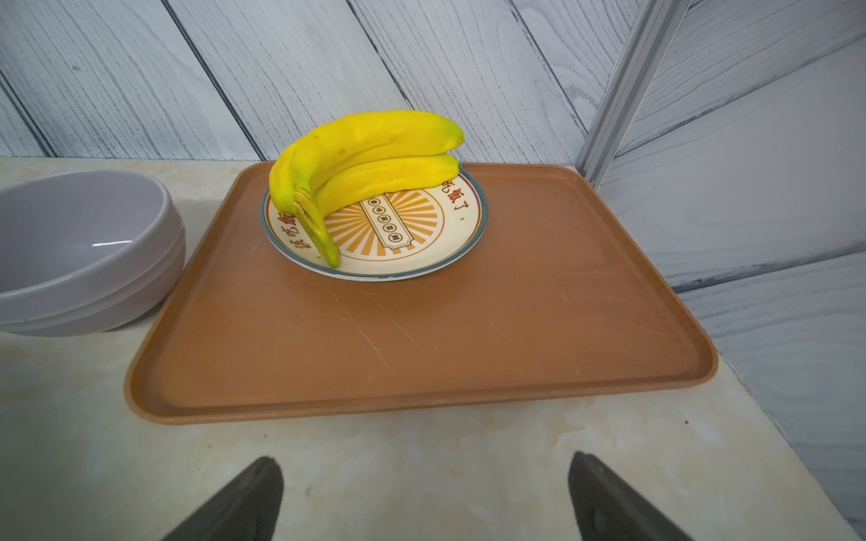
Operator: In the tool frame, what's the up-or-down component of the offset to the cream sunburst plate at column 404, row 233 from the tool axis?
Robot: up by 0.7 cm
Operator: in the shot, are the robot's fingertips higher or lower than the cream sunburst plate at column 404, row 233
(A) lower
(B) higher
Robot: A
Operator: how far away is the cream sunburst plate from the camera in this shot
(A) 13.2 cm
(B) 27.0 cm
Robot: B
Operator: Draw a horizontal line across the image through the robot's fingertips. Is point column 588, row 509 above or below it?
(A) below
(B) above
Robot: A
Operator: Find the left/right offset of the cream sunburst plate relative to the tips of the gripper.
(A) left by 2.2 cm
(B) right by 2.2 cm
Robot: A
